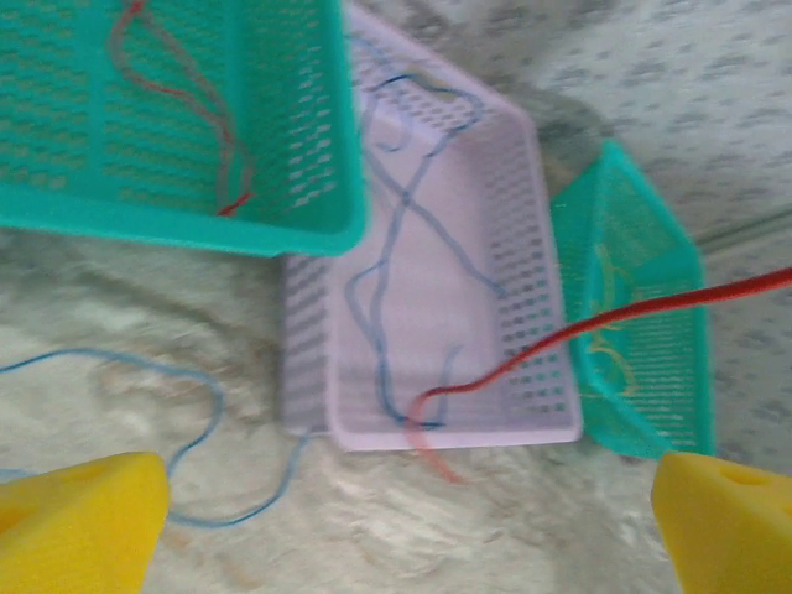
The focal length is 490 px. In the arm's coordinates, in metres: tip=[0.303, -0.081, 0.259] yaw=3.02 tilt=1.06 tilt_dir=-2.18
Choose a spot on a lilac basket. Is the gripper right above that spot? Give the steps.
Lilac basket: pixel (520, 248)
Going straight down, the gripper lands at: (123, 505)
Gap right in the image ≈ 0.285 m
Gap up in the image ≈ 0.238 m
Image right, in the arm's axes = (cos(yaw), sin(yaw)) = (cos(3.02), sin(3.02)) = (-0.993, 0.121)
Image up, in the arm's axes = (-sin(yaw), cos(yaw)) = (-0.121, -0.993)
Move = gap right × image right + gap up × image up = 0.285 × (-0.993, 0.121) + 0.238 × (-0.121, -0.993) = (-0.312, -0.202) m
New position = tip + move = (0.303, -0.081) + (-0.312, -0.202) = (-0.009, -0.283) m
Length of the move = √((-0.312)² + (-0.202)²) = 0.372 m
Lined up (within 0.02 m)? 0.372 ≥ 0.02, so no
